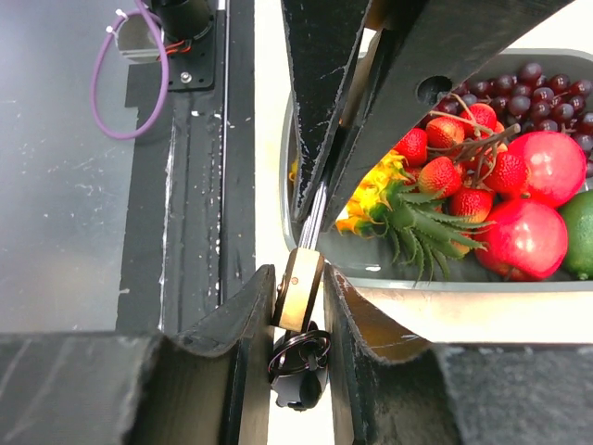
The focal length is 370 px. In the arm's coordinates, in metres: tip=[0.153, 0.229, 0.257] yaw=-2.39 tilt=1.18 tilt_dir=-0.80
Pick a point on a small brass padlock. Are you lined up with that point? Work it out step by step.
Small brass padlock: pixel (299, 287)
Where the gripper would land if lowered straight down: (300, 271)
Gap right in the picture ≈ 0.002 m
Gap up in the picture ≈ -0.010 m
Picture right, in the arm's axes = (cos(yaw), sin(yaw)) = (cos(-2.39), sin(-2.39)) = (-0.731, -0.683)
Picture up, in the arm's axes = (-sin(yaw), cos(yaw)) = (0.683, -0.731)
Move = gap right × picture right + gap up × picture up = 0.002 × (-0.731, -0.683) + (-0.010) × (0.683, -0.731) = (-0.008, 0.006) m
New position = tip + move = (0.153, 0.229) + (-0.008, 0.006) = (0.145, 0.235) m
Distance to move = √((-0.008)² + 0.006²) = 0.010 m
Lined up (within 0.02 m)? 0.010 < 0.02, so yes
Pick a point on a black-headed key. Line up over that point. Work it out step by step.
Black-headed key: pixel (301, 385)
Where the gripper would land if lowered straight down: (300, 271)
Gap right in the picture ≈ 0.001 m
Gap up in the picture ≈ -0.042 m
Picture right, in the arm's axes = (cos(yaw), sin(yaw)) = (cos(-2.39), sin(-2.39)) = (-0.731, -0.683)
Picture up, in the arm's axes = (-sin(yaw), cos(yaw)) = (0.683, -0.731)
Move = gap right × picture right + gap up × picture up = 0.001 × (-0.731, -0.683) + (-0.042) × (0.683, -0.731) = (-0.029, 0.030) m
New position = tip + move = (0.153, 0.229) + (-0.029, 0.030) = (0.124, 0.259) m
Distance to move = √((-0.029)² + 0.030²) = 0.042 m
Already lined up (within 0.02 m)? 0.042 ≥ 0.02, so no
